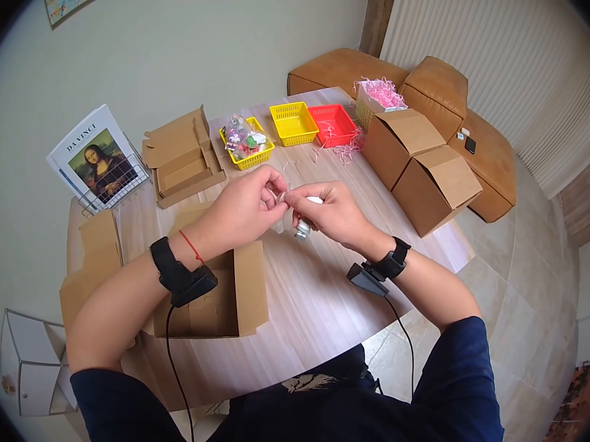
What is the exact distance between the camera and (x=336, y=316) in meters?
0.446

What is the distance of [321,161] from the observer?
62.0cm

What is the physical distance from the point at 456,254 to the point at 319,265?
38.7 centimetres

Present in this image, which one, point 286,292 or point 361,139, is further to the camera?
point 361,139

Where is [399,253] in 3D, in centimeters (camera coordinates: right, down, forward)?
(14.7, 4.6, 29.5)

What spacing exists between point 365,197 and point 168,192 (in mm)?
517

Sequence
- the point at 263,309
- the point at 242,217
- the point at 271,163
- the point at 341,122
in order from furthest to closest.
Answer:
the point at 341,122
the point at 271,163
the point at 263,309
the point at 242,217

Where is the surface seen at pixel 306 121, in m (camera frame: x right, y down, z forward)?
(0.034, -0.307, 0.656)

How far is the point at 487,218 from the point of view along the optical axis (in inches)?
51.28

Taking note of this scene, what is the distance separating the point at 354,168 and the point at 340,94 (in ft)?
1.202

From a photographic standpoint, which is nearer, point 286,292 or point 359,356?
point 286,292

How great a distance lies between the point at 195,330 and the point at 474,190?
2.316ft

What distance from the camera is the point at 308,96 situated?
0.776 metres

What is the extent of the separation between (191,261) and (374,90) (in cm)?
65.1

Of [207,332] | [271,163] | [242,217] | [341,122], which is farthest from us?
[341,122]

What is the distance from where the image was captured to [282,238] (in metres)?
0.521

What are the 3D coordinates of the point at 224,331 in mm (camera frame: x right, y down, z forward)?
(-148, 231, 420)

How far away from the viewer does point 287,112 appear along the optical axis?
0.681 meters

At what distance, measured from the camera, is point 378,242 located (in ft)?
0.974

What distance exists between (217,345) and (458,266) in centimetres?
62.3

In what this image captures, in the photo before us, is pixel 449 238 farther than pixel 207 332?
Yes

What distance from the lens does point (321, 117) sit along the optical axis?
0.698 meters

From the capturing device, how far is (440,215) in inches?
16.81
